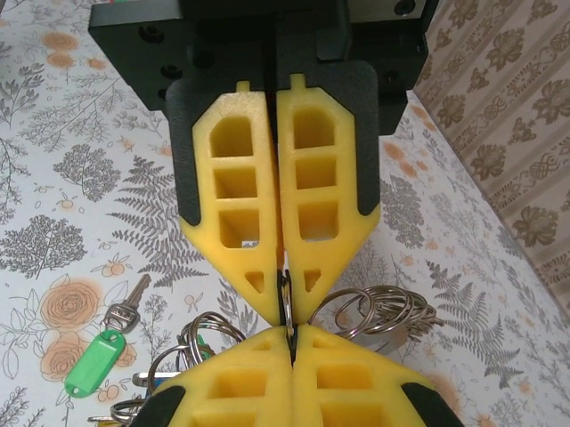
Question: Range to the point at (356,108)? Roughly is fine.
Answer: ~0.09 meters

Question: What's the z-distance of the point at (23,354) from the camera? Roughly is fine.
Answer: ~0.24 meters

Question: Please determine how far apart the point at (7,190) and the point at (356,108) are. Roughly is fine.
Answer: ~0.34 meters

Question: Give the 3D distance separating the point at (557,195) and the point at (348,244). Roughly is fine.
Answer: ~0.59 meters

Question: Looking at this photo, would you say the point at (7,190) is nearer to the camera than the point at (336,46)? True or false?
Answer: false

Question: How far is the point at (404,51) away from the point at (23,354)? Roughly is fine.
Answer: ~0.30 meters

